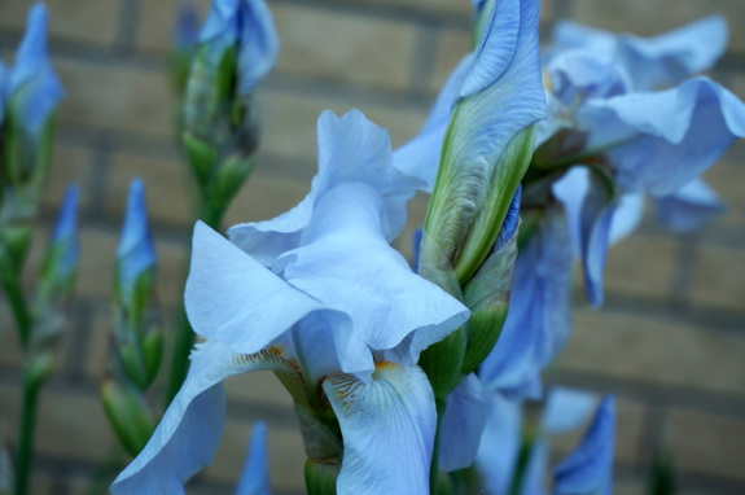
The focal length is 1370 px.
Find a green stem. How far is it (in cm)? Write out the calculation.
Pixel: (184, 319)
Edges: (166, 404), (207, 200)
Apparent size = sqrt((207 - 166)^2 + (404 - 200)^2) = 208 px
Real size: about 8.9 cm
Distance = focal length * real size / apparent size = 1370 * 8.9 / 208 = 58.6 cm
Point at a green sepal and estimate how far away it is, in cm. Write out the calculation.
Pixel: (494, 204)
Edges: (460, 283), (533, 125)
Apparent size = sqrt((533 - 460)^2 + (283 - 125)^2) = 174 px
Real size: about 5.7 cm
Distance = focal length * real size / apparent size = 1370 * 5.7 / 174 = 44.9 cm
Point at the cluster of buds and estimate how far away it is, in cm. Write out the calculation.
Pixel: (132, 331)
Edges: (130, 452), (137, 180)
Apparent size = sqrt((137 - 130)^2 + (452 - 180)^2) = 272 px
Real size: about 11.9 cm
Distance = focal length * real size / apparent size = 1370 * 11.9 / 272 = 59.9 cm
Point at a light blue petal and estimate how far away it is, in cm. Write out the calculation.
Pixel: (337, 167)
Edges: (246, 250), (389, 144)
Apparent size = sqrt((389 - 246)^2 + (250 - 144)^2) = 178 px
Real size: about 5.9 cm
Distance = focal length * real size / apparent size = 1370 * 5.9 / 178 = 45.4 cm
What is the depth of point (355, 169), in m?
0.464
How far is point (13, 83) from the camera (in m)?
0.620
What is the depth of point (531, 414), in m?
0.646
